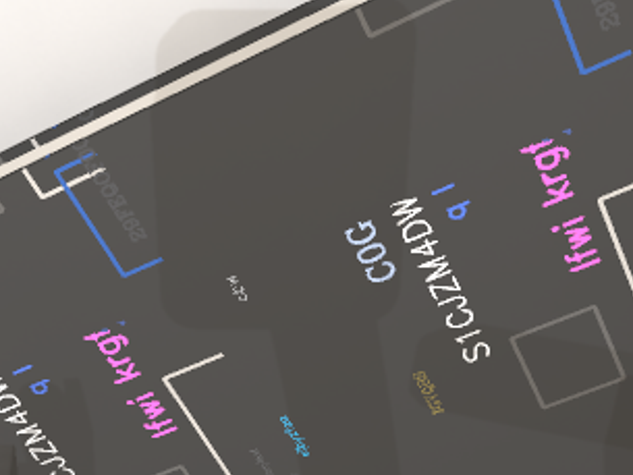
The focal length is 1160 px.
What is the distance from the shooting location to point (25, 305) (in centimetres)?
16.3

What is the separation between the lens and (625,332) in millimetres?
173

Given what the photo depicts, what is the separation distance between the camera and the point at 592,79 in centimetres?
15.2

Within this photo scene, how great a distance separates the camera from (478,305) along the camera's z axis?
0.554ft

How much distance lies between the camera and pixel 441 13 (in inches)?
5.74

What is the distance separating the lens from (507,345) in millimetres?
173

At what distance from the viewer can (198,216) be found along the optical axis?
0.158 metres

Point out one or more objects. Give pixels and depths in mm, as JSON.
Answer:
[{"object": "book", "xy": [295, 359], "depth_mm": 171}]
